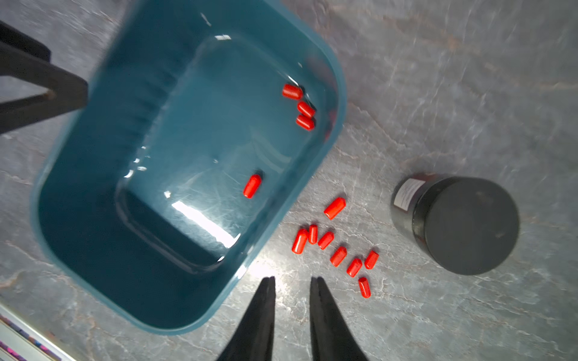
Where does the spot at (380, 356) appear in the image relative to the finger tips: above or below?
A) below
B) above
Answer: A)
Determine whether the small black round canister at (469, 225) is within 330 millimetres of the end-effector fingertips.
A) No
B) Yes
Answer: B)
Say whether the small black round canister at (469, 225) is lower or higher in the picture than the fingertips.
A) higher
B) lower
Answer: A)
